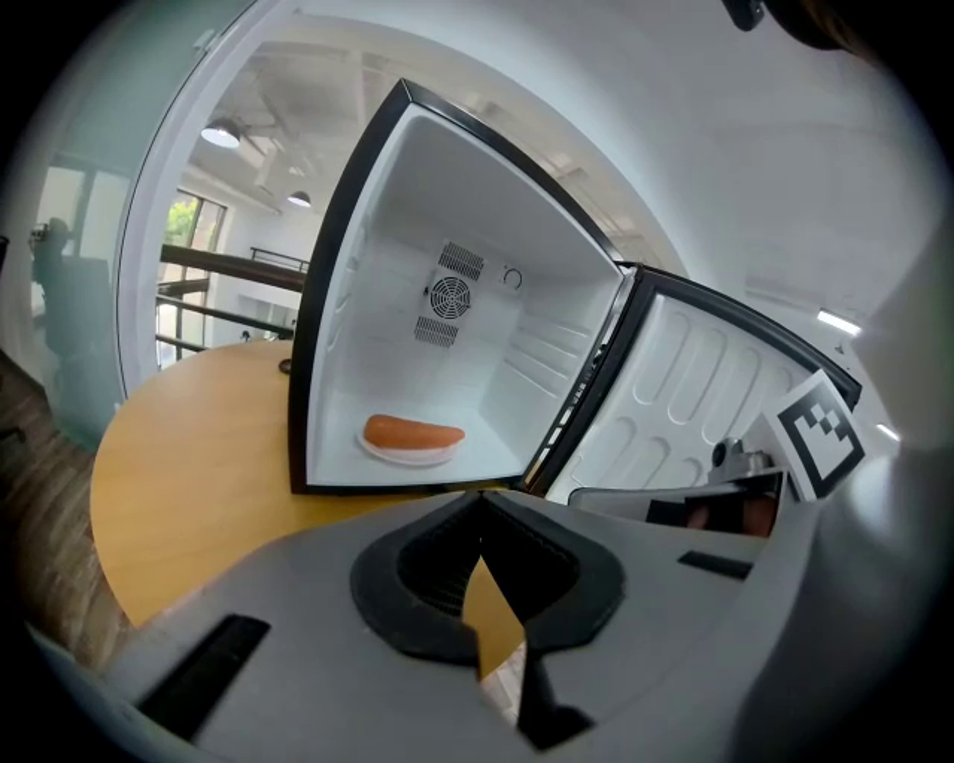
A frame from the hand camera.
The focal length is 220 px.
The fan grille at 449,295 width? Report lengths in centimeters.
Approximately 7.5 centimeters.
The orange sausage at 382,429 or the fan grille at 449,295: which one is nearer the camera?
The orange sausage.
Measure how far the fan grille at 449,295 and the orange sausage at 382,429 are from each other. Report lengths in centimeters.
Approximately 27.7 centimeters.
